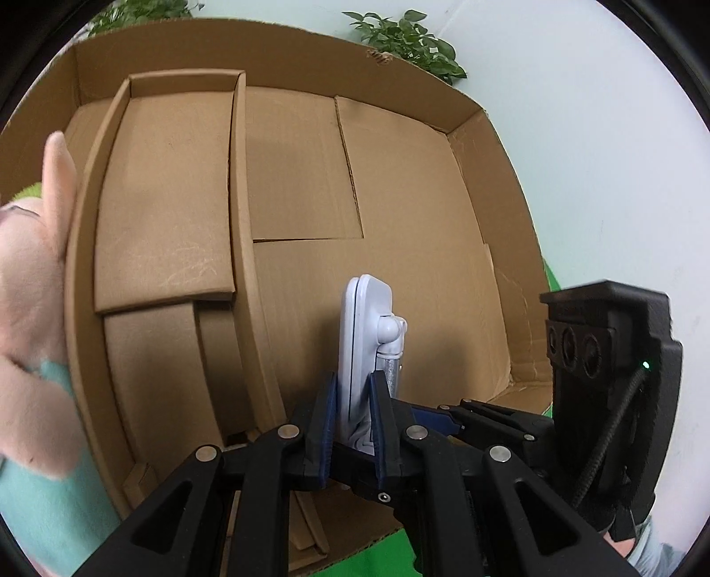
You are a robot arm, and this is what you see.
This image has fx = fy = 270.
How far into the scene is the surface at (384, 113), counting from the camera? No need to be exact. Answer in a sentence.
It's 239 mm away.
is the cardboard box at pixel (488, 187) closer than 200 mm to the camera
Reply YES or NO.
NO
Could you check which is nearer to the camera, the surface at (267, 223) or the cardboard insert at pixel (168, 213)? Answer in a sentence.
The cardboard insert at pixel (168, 213) is closest.
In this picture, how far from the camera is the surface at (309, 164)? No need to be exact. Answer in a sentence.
The depth is 187 mm.
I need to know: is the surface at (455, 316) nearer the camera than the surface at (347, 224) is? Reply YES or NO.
NO
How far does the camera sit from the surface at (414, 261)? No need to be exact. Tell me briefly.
Maybe 220 mm.
